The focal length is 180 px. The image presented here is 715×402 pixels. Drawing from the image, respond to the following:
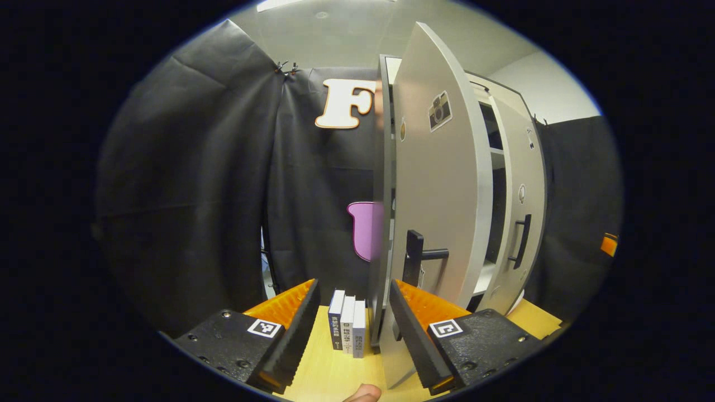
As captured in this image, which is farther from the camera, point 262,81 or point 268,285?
point 268,285

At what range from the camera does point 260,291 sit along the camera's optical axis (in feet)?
1.74

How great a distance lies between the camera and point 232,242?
1.387 ft

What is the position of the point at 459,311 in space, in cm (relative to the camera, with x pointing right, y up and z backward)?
(6.1, -7.2, -7.4)

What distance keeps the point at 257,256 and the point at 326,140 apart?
0.56 meters

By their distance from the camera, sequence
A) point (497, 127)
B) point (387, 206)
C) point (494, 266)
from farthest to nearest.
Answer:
point (494, 266)
point (497, 127)
point (387, 206)

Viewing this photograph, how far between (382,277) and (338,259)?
1.284 feet

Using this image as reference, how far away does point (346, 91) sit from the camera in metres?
0.62

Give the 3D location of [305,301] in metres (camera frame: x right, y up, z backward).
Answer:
(-0.035, -0.076, -0.102)

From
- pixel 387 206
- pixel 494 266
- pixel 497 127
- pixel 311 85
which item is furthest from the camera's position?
pixel 311 85

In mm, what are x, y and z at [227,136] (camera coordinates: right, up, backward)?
(-361, 213, -368)

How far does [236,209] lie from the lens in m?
0.44

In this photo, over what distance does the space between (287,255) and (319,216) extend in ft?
0.73

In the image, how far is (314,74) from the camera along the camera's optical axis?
2.004ft

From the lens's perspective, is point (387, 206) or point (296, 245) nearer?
point (387, 206)

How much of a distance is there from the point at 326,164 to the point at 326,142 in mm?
99

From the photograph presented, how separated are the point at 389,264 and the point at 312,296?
0.25 meters

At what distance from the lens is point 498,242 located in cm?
52.3

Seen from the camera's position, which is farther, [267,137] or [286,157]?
[286,157]

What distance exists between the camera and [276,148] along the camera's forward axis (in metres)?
0.61

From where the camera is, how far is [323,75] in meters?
0.61

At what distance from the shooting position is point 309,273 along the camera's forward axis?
0.69 m

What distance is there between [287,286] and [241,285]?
257 mm
